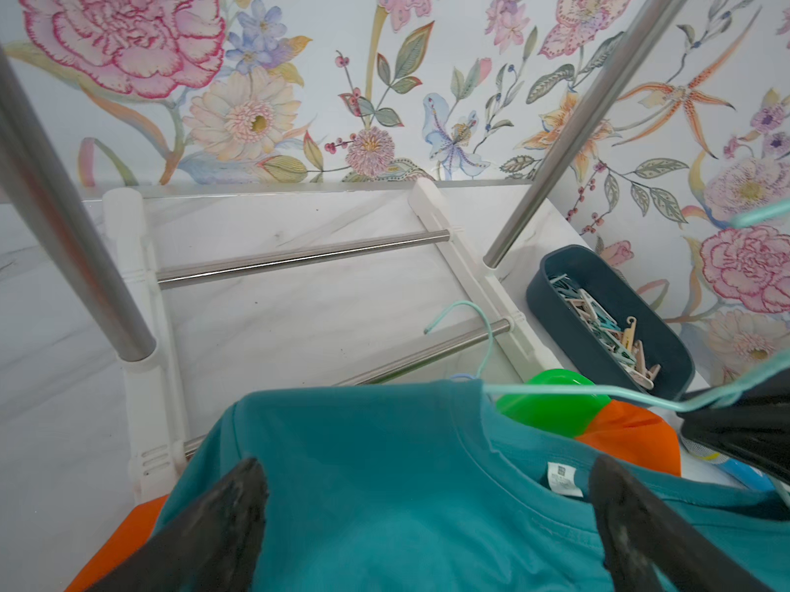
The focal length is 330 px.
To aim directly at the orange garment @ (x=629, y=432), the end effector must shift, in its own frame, down.
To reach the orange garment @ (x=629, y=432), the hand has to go right.
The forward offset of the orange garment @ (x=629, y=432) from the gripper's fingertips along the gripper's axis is 6.2 inches.
